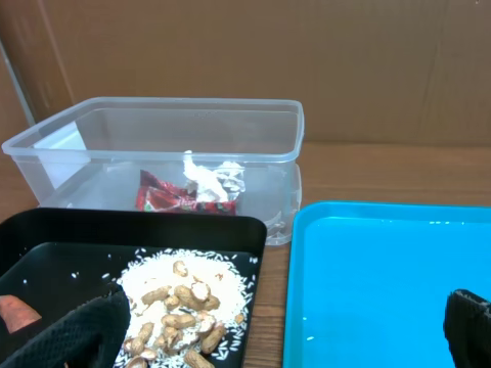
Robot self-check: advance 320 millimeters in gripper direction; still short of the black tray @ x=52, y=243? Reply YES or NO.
NO
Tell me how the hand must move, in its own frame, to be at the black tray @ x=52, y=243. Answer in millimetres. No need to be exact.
Left 259 millimeters; down 144 millimeters; forward 224 millimeters
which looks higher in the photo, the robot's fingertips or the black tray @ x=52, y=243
The black tray @ x=52, y=243
